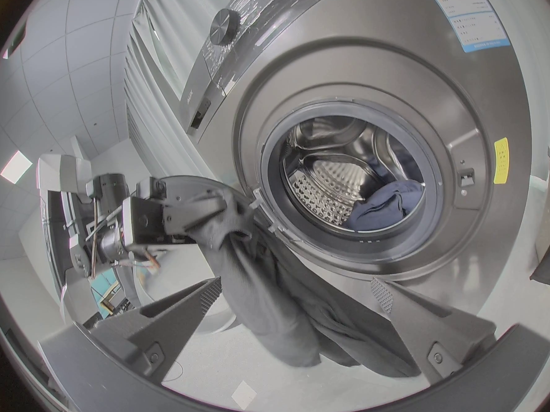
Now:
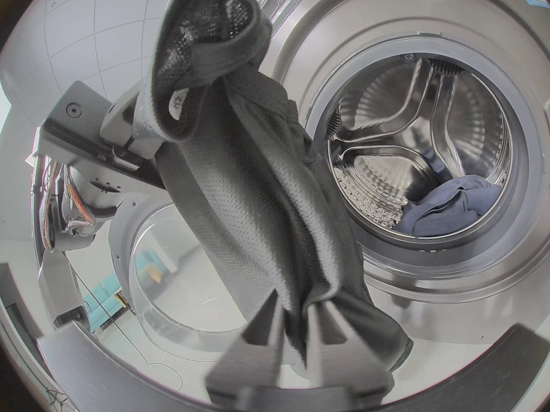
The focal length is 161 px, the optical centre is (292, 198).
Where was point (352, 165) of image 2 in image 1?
[311, 168]
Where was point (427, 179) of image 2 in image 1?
[374, 180]
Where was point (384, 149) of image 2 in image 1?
[335, 156]
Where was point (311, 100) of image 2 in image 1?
[265, 139]
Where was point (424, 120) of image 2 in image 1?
[371, 132]
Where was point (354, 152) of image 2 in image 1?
[312, 158]
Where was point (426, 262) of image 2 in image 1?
[361, 251]
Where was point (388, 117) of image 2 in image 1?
[340, 130]
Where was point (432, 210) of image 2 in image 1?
[370, 209]
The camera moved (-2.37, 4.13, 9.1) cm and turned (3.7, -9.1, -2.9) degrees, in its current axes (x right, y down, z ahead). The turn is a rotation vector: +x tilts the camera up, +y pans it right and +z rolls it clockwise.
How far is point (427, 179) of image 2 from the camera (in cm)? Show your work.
Match in image 1: (374, 180)
Lens distortion: too large to triangulate
Estimated depth ≈ 37.3 cm
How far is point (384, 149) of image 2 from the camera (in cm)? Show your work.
Match in image 1: (335, 156)
Lens distortion: too large to triangulate
Estimated depth ≈ 42.0 cm
